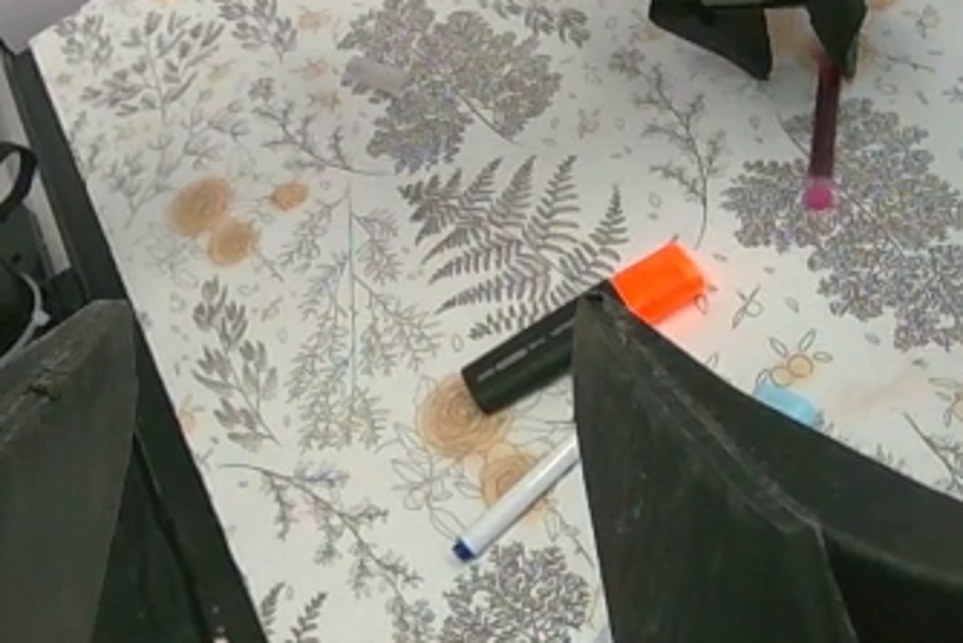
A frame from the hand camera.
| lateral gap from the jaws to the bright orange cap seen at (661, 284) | Right: 12 centimeters |
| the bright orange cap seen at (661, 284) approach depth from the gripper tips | 18 centimeters |
